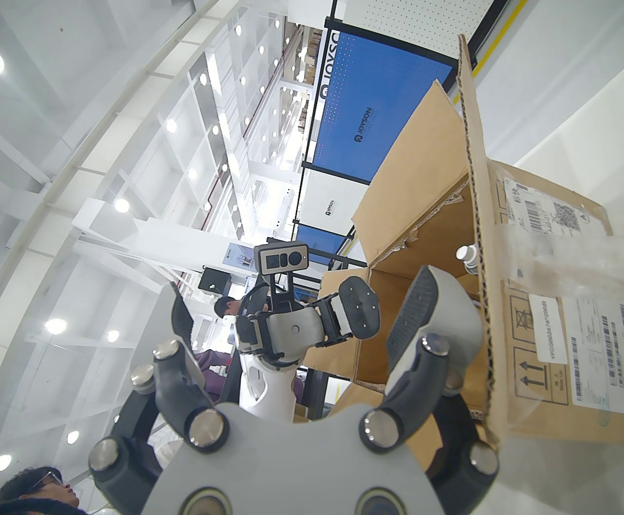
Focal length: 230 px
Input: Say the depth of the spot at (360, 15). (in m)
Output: 1.524 m
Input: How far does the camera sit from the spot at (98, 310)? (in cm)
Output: 363.9 cm
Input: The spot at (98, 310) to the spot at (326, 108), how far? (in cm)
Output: 433.4 cm
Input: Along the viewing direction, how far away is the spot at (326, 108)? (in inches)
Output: 85.8 in
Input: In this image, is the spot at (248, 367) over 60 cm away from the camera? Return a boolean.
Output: false
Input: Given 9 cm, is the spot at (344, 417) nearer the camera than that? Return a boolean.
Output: true
